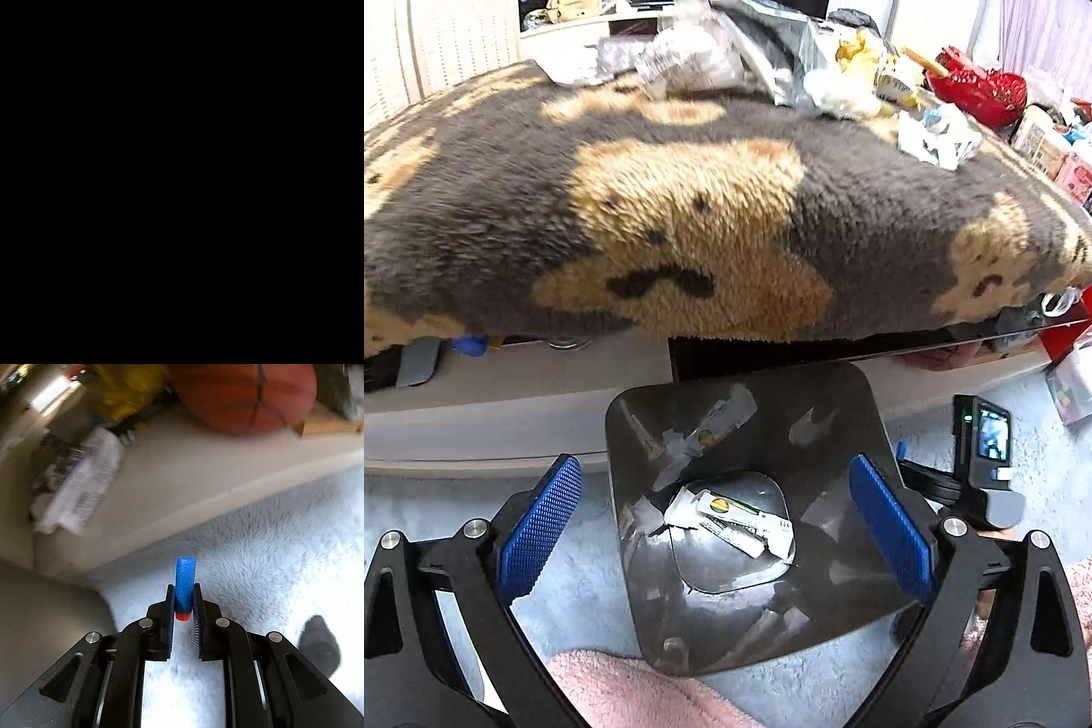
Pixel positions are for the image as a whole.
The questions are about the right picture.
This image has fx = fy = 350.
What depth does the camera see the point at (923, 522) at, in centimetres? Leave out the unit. 7.0
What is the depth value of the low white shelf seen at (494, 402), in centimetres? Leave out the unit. 21.8
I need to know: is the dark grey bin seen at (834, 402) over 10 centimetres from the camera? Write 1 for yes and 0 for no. 1
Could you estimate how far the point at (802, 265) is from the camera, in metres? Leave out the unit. 0.130
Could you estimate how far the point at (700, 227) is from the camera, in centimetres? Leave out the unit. 10.6
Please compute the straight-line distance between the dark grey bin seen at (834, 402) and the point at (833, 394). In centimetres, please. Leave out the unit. 0.6
